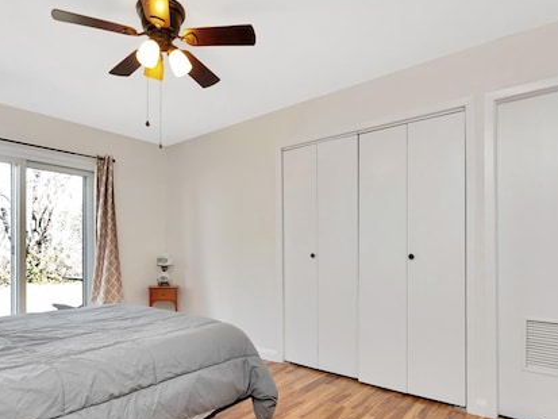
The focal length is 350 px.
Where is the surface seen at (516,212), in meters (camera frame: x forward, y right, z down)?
(2.39, 1.52, 0.04)

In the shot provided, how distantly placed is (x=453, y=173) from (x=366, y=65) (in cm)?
102

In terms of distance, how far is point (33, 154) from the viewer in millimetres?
3408

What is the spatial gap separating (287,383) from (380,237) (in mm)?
1428

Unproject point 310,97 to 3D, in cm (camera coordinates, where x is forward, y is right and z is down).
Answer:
(335, 27, -100)

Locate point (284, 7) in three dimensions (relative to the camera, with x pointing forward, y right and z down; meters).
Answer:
(2.10, 0.02, -1.13)

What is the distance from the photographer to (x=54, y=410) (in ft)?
3.46

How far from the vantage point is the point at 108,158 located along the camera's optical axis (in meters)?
3.89

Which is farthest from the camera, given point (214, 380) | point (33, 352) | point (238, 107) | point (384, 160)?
point (238, 107)

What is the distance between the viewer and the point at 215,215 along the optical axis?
158 inches

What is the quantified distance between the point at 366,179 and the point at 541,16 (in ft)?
4.57

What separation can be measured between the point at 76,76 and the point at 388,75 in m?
2.46

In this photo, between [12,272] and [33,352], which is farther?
[12,272]

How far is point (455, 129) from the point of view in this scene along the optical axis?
263 cm

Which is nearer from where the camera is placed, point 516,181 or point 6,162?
point 516,181

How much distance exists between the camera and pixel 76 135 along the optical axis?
3.73 m

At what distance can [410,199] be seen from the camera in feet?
9.06

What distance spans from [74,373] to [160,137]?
136 inches

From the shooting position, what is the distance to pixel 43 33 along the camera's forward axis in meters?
2.22

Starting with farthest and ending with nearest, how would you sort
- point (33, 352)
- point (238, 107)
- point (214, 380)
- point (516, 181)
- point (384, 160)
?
point (238, 107) > point (384, 160) > point (516, 181) > point (214, 380) > point (33, 352)

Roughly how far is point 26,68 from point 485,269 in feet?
11.8

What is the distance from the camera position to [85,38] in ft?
7.54

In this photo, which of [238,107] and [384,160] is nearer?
[384,160]
